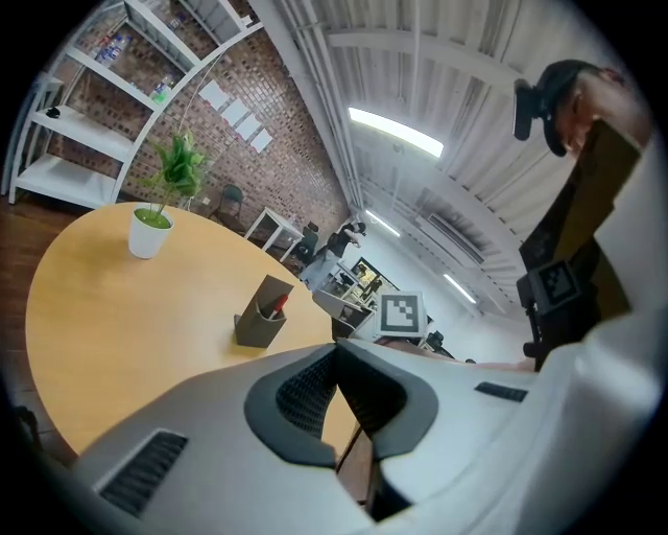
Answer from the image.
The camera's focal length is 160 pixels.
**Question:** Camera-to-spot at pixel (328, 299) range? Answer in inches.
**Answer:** Approximately 10.5 in.

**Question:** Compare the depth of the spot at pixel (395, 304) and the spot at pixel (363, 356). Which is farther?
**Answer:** The spot at pixel (395, 304) is more distant.

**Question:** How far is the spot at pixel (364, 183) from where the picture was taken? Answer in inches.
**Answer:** It's 135.7 in away.

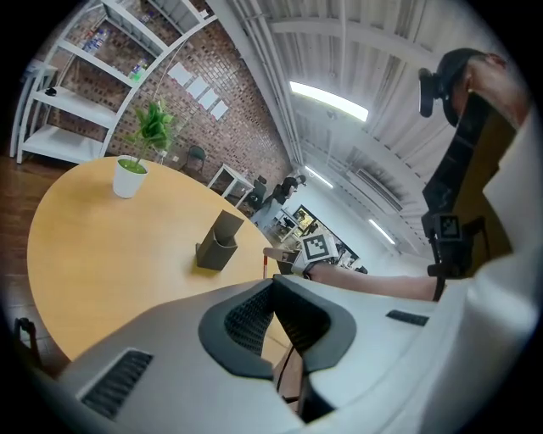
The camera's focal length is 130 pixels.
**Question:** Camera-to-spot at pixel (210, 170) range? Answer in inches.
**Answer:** Approximately 95.7 in.

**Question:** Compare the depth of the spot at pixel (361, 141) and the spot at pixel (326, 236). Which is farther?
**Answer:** The spot at pixel (361, 141) is more distant.

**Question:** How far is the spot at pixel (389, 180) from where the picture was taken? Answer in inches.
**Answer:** It's 83.6 in away.

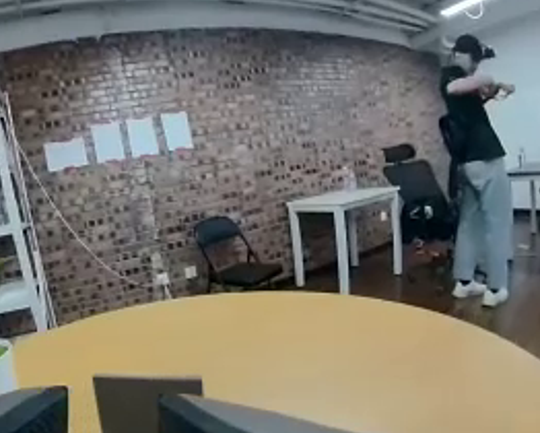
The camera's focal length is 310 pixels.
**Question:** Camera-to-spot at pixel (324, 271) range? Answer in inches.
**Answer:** Approximately 117.2 in.

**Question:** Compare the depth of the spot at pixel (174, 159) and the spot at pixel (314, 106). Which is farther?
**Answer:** The spot at pixel (314, 106) is more distant.

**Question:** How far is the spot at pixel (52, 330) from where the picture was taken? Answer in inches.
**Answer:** It's 21.9 in away.

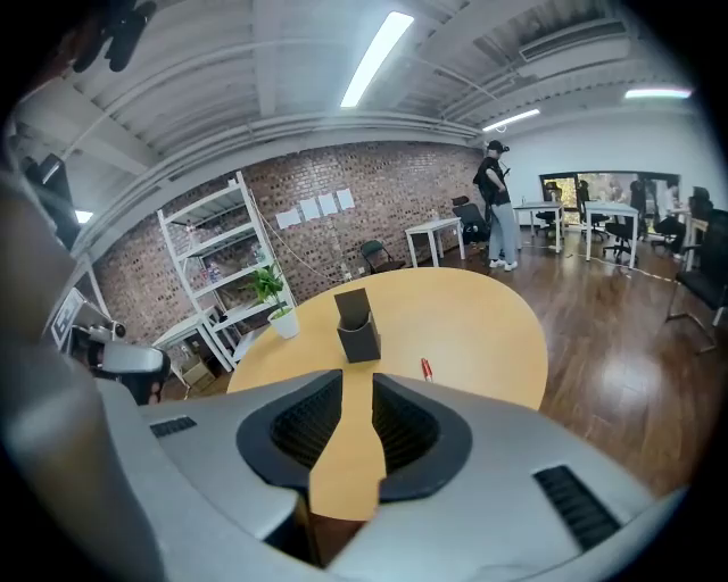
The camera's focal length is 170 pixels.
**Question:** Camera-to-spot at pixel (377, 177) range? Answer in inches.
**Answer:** Approximately 93.6 in.

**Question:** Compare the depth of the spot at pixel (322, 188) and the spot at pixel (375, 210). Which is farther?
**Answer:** The spot at pixel (375, 210) is more distant.

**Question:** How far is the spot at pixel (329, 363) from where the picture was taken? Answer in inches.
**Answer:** It's 16.4 in away.

